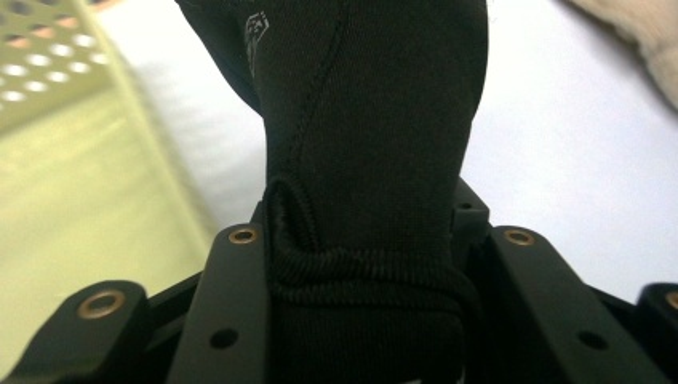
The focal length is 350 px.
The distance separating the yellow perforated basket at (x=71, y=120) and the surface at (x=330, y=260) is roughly 10.5 inches.
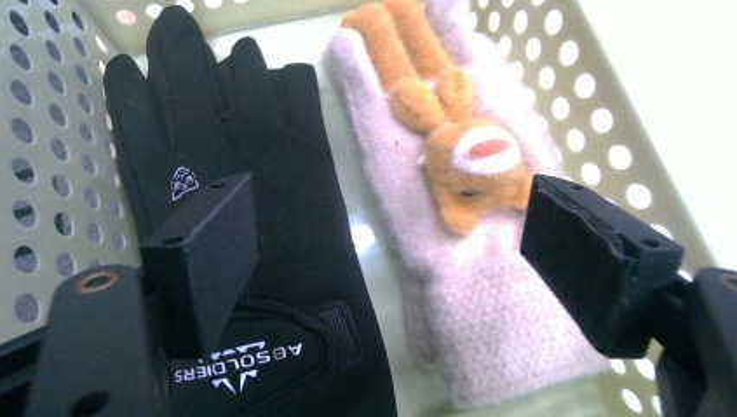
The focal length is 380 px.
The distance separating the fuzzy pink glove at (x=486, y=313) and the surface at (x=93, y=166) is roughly 6.8 inches.
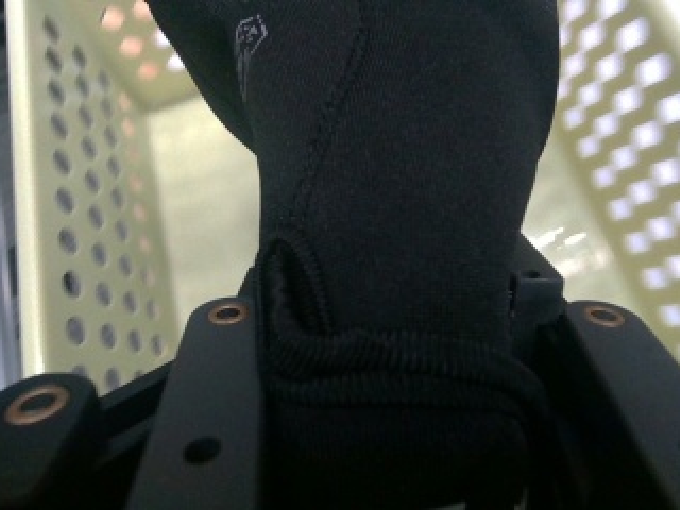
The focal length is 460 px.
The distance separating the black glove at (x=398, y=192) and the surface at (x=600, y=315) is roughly 1.7 inches.
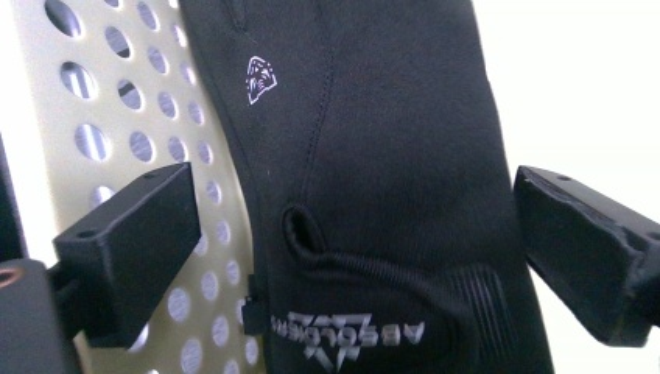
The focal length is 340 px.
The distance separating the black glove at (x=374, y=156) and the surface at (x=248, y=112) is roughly 1.7 inches.
